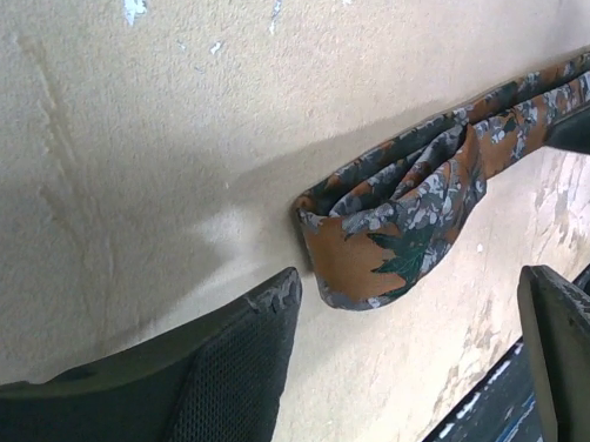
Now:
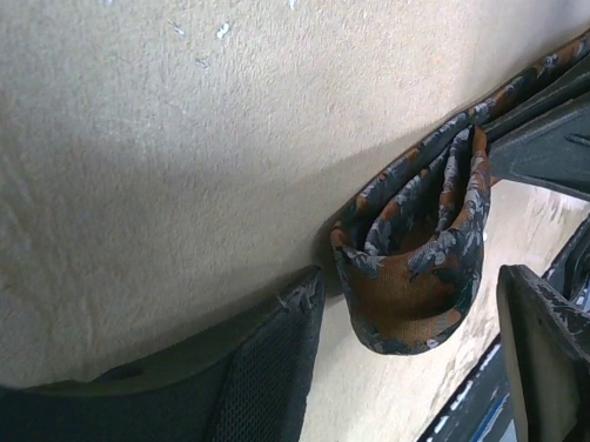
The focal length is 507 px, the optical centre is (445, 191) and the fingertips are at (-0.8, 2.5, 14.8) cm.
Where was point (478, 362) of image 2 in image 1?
[486, 376]
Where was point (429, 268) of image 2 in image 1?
[364, 231]
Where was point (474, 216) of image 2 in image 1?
[424, 196]
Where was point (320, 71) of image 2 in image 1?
[298, 82]
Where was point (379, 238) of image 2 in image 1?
[345, 209]
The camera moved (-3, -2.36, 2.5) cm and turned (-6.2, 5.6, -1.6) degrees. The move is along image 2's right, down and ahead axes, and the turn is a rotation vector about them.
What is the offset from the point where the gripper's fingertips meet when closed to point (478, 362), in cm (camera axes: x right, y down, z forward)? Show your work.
In image 1: (486, 376)
Lens distortion: small
Corrected for the turn = (486, 376) rotated by (6.2, -5.6, 1.6) degrees = (432, 316)
Parallax in x = 432 - 478 = -46 px
Pixels from centre = 432 - 445 = -13 px
Depth = (focal length * move right - pixels from centre * move ahead) / parallax = (507 * (-3) - (-13) * 2.5) / (-46) = (-1521 - (-32.5)) / (-46) = -1488.5 / (-46) = 32.4 cm
Right of the camera = (x - centre x) * depth / focal length = (478 - 445) * 32.4 / 507 = 2.1 cm
Down from the camera = (y - centre y) * depth / focal length = (362 - 191) * 32.4 / 507 = 10.9 cm
From the fingertips = (right, down, depth) - fingertips = (2.1, 10.9, 32.4) - (-0.8, 2.5, 14.8) = (2.9, 8.4, 17.6) cm
Between the fingers? no
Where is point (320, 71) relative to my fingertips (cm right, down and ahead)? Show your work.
In image 1: (298, 82)
Lens distortion: small
Corrected for the turn = (298, 82) rotated by (6.2, -5.6, 1.6) degrees = (241, 13)
Parallax in x = 241 - 320 = -79 px
Pixels from centre = 241 - 445 = -204 px
Depth = (focal length * move right - pixels from centre * move ahead) / parallax = (507 * (-3) - (-204) * 2.5) / (-79) = (-1521 - (-510)) / (-79) = -1011 / (-79) = 12.8 cm
Right of the camera = (x - centre x) * depth / focal length = (320 - 445) * 12.8 / 507 = -3.2 cm
Down from the camera = (y - centre y) * depth / focal length = (71 - 191) * 12.8 / 507 = -3.0 cm
From the fingertips = (right, down, depth) - fingertips = (-3.2, -3.0, 12.8) - (-0.8, 2.5, 14.8) = (-2.4, -5.5, -2.0) cm
Between the fingers? no
